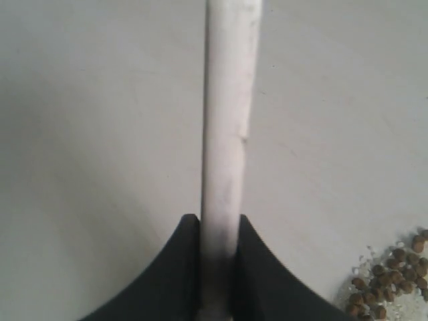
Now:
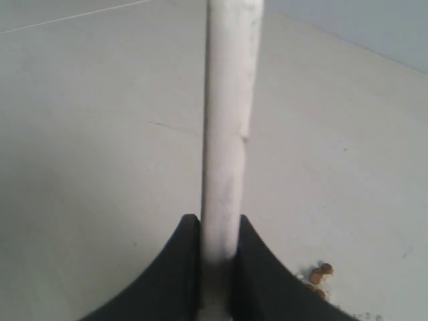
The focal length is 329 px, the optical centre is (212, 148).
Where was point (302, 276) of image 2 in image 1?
[404, 241]
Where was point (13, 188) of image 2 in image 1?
[90, 166]
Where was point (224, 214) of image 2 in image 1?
moved
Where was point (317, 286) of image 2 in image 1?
[421, 251]
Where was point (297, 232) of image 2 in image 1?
[391, 195]
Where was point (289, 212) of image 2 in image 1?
[380, 174]
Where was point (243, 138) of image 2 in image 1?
moved
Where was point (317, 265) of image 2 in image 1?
[417, 229]
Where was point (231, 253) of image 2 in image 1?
moved
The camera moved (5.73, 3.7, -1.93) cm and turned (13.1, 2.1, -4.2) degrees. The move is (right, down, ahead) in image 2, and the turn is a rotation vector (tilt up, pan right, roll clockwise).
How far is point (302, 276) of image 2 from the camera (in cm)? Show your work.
In image 1: (404, 241)
Lens distortion: small
Corrected for the turn = (404, 241) rotated by (-13.1, -2.1, 4.2) degrees = (396, 342)
Parallax in x = 396 - 302 = 94 px
Pixels from centre = 396 - 212 = 184 px
Depth = (focal length * move right - pixels from centre * move ahead) / parallax = (329 * 5.73 - 184 * (-1.93)) / 94 = (1885.17 - (-355.12)) / 94 = 2240.29 / 94 = 23.8 cm
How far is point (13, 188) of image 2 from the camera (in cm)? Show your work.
In image 1: (90, 166)
Lens distortion: small
Corrected for the turn = (90, 166) rotated by (-13.1, -2.1, 4.2) degrees = (67, 234)
Parallax in x = 67 - 13 = 54 px
Pixels from centre = 67 - 212 = -145 px
Depth = (focal length * move right - pixels from centre * move ahead) / parallax = (329 * 5.73 - (-145) * (-1.93)) / 54 = (1885.17 - 279.85) / 54 = 1605.32 / 54 = 29.7 cm
